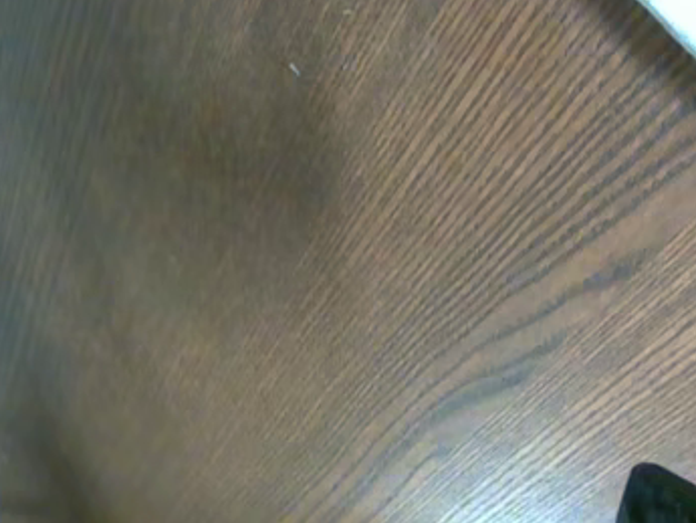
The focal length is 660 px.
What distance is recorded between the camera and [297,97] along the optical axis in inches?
8.06

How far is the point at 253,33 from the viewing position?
0.661 feet

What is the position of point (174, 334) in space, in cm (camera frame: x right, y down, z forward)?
(-7.2, 3.0, 26.7)

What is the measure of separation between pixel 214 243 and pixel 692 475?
174mm

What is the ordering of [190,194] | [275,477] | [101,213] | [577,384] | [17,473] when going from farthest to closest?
[17,473]
[275,477]
[101,213]
[190,194]
[577,384]

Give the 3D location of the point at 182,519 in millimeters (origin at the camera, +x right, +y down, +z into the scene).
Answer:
(-81, 127, 317)

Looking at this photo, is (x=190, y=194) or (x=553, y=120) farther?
(x=190, y=194)

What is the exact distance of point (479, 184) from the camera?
19.5 centimetres

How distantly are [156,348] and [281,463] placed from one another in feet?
0.236

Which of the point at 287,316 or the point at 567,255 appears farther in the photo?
the point at 287,316

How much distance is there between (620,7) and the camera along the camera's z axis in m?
0.164

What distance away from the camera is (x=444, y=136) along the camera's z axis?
0.193 metres

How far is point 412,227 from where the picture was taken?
0.208 m

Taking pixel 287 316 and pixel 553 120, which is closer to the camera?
pixel 553 120

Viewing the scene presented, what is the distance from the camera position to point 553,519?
0.234 m

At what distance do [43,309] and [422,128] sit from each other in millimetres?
200

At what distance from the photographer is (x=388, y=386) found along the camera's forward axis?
0.778 ft

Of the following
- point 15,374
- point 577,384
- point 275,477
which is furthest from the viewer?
point 15,374

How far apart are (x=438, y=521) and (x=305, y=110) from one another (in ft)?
0.532

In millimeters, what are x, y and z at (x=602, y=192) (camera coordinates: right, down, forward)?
(69, -19, 183)

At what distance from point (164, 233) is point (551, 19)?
154 millimetres

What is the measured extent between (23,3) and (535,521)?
0.263 meters

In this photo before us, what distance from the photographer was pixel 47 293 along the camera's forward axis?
289mm
